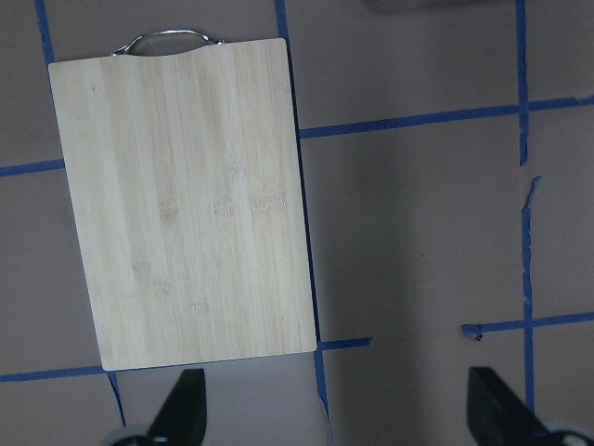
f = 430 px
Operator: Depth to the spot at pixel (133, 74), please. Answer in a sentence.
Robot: From the lens, the spot at pixel (133, 74) is about 43.6 cm away.
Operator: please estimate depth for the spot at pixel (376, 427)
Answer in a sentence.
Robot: From where the picture was taken, the spot at pixel (376, 427) is about 51.0 cm away.
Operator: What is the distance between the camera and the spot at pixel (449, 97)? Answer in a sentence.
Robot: From the lens, the spot at pixel (449, 97) is about 44.6 cm away.
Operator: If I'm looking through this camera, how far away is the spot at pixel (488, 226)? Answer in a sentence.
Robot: The distance from the camera to the spot at pixel (488, 226) comes out to 46.8 cm.
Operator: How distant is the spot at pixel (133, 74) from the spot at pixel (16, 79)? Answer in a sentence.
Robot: The actual distance between the spot at pixel (16, 79) and the spot at pixel (133, 74) is close to 12.6 cm.
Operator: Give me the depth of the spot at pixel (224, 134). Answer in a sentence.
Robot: The estimated depth of the spot at pixel (224, 134) from the camera is 44.4 cm.
